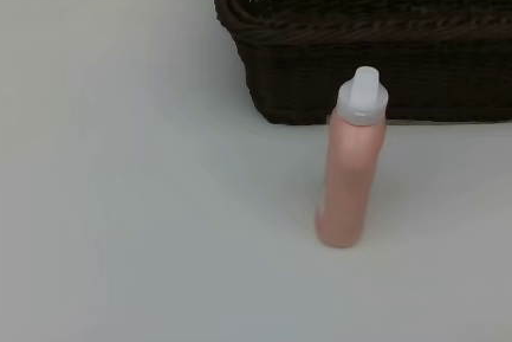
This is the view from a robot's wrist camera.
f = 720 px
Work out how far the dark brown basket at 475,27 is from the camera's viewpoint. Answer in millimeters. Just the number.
457
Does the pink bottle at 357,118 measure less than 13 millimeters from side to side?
No.
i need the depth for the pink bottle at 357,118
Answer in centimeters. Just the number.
39.2
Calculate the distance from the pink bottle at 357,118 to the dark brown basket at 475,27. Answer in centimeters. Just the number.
12.6
